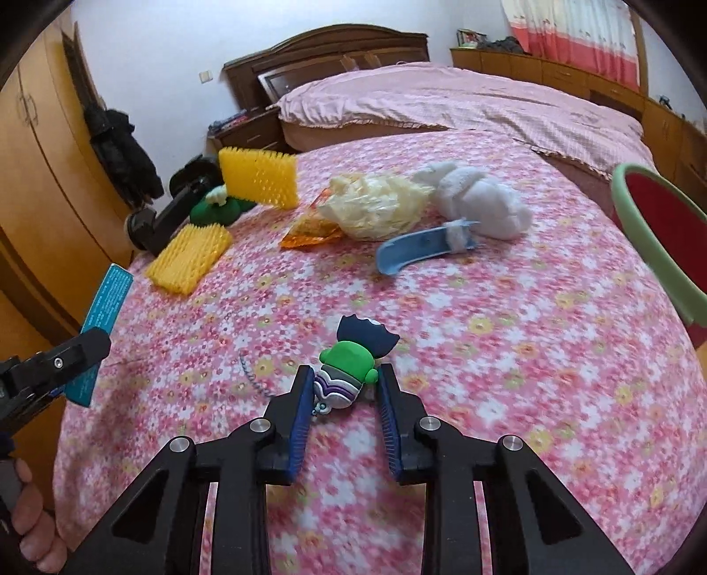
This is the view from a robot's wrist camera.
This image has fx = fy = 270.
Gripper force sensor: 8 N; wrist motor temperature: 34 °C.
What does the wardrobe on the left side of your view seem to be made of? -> Wood, by the look of it.
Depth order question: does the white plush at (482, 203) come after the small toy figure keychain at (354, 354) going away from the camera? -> Yep.
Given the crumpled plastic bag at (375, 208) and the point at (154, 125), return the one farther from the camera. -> point at (154, 125)
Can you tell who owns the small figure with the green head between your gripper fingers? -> No, I can't tell from a photo.
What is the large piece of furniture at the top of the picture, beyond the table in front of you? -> It is a bed with a pink cover.
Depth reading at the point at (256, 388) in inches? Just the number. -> 5.4
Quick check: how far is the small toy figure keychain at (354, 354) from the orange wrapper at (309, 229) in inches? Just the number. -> 4.7
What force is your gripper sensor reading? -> My gripper force sensor reads 8 N.
